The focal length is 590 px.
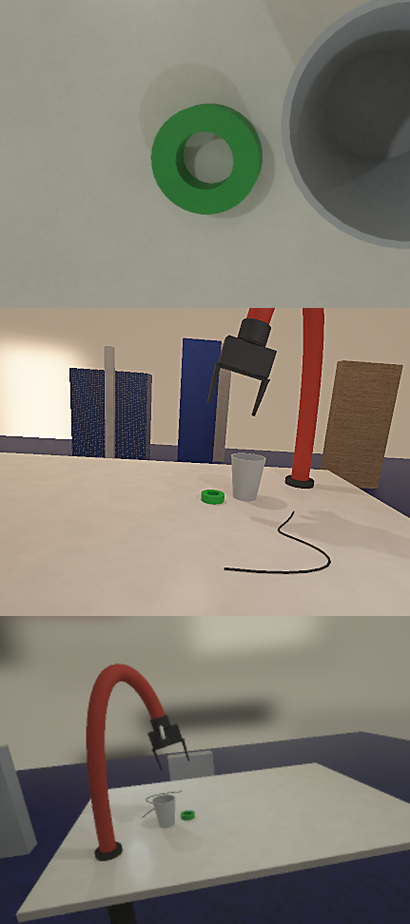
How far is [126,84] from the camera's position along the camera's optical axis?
345mm

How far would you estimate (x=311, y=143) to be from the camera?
0.263 metres

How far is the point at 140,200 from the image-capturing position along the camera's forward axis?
354 mm

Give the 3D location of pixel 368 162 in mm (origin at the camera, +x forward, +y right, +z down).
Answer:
(312, 86, 5)

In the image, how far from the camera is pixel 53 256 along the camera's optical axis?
37.0 cm

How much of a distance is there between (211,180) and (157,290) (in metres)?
0.077

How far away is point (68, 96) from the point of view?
353mm

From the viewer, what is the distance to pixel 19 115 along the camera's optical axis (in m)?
0.360

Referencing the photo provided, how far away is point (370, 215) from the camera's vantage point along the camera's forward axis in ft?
0.784

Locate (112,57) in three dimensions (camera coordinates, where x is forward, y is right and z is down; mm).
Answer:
(344, -53, -56)

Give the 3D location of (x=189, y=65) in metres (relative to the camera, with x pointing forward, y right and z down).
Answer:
(0.336, -0.009, -0.050)

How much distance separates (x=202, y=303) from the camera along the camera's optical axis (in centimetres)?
35.6

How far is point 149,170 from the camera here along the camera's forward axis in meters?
0.350
